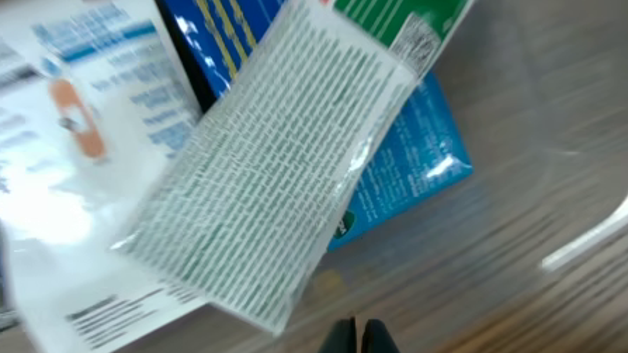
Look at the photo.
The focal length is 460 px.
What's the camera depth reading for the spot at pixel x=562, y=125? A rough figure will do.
Approx. 22 centimetres
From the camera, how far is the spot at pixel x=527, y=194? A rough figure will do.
Approx. 22 centimetres
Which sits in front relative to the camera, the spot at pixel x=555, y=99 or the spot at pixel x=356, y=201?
The spot at pixel x=356, y=201
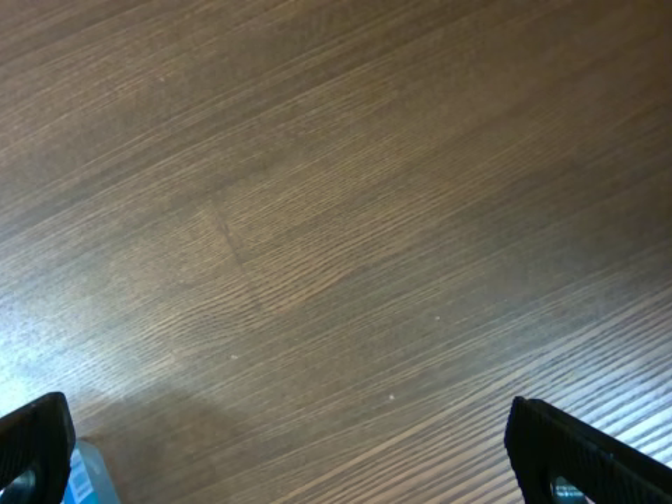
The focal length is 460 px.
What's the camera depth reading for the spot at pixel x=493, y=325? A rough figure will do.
Approx. 34 centimetres
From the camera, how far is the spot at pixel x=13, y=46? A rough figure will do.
Approx. 35 centimetres
